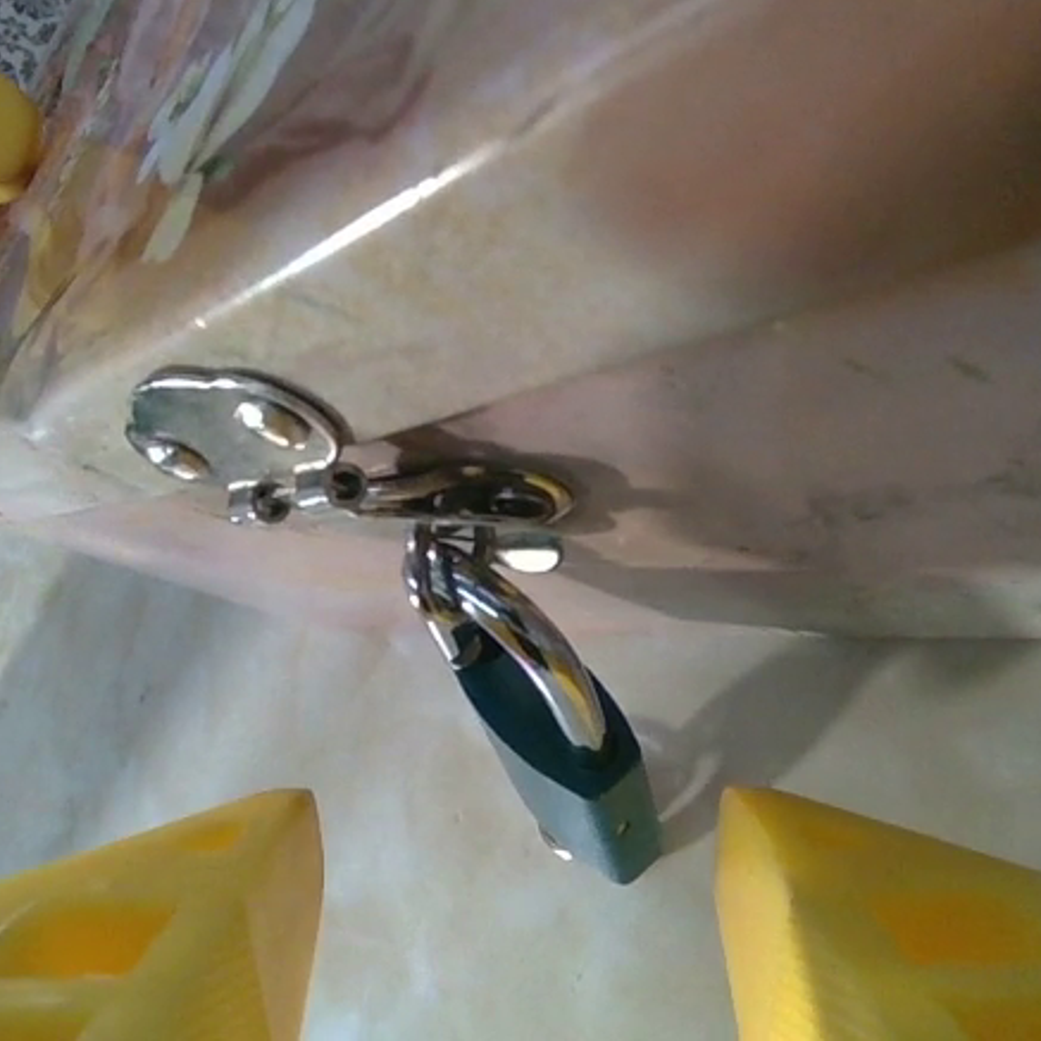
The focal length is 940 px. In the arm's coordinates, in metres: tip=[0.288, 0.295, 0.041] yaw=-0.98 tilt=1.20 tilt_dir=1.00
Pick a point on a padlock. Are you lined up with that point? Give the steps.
Padlock: pixel (539, 708)
Where the gripper would land, going straight down: (602, 850)
Offset right in the image ≈ 0.007 m (measured parallel to the ground, though from here the point appears left of the landing spot)
Offset up in the image ≈ 0.010 m
Image right, in the arm's axes = (cos(yaw), sin(yaw)) = (cos(-0.98), sin(-0.98)) = (0.557, -0.830)
Image up, in the arm's axes = (-sin(yaw), cos(yaw)) = (0.830, 0.557)
Move = offset right × image right + offset up × image up = 0.007 × (0.557, -0.830) + 0.010 × (0.830, 0.557) = (0.012, 0.000) m
Target = tip + move = (0.288, 0.295) + (0.012, 0.000) = (0.300, 0.295) m
Distance to move = √(0.012² + 0.000²) = 0.012 m
Lined up (within 0.02 m)? 0.012 < 0.02, so yes
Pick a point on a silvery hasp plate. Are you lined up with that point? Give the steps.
Silvery hasp plate: pixel (237, 427)
Where the gripper would land, going straight down: (602, 850)
Offset right in the image ≈ 0.016 m (measured parallel to the ground, though from here the point appears left of the landing spot)
Offset up in the image ≈ 0.019 m
Image right, in the arm's axes = (cos(yaw), sin(yaw)) = (cos(-0.98), sin(-0.98)) = (0.557, -0.830)
Image up, in the arm's axes = (-sin(yaw), cos(yaw)) = (0.830, 0.557)
Move = offset right × image right + offset up × image up = 0.016 × (0.557, -0.830) + 0.019 × (0.830, 0.557) = (0.025, -0.003) m
Target = tip + move = (0.288, 0.295) + (0.025, -0.003) = (0.313, 0.292) m
Distance to move = √(0.025² + (-0.003)²) = 0.025 m
Lined up (within 0.02 m)? 0.025 ≥ 0.02, so no
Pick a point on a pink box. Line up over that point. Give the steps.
Pink box: pixel (658, 89)
Where the gripper would land, going straight down: (602, 850)
Offset right in the image ≈ 0.059 m
Offset up in the image ≈ 0.010 m
Image right, in the arm's axes = (cos(yaw), sin(yaw)) = (cos(-0.98), sin(-0.98)) = (0.557, -0.830)
Image up, in the arm's axes = (-sin(yaw), cos(yaw)) = (0.830, 0.557)
Move = offset right × image right + offset up × image up = 0.059 × (0.557, -0.830) + 0.010 × (0.830, 0.557) = (0.041, -0.043) m
Target = tip + move = (0.288, 0.295) + (0.041, -0.043) = (0.329, 0.252) m
Distance to move = √(0.041² + (-0.043)²) = 0.059 m
Lined up before the move (within 0.02 m)? 0.059 ≥ 0.02, so no
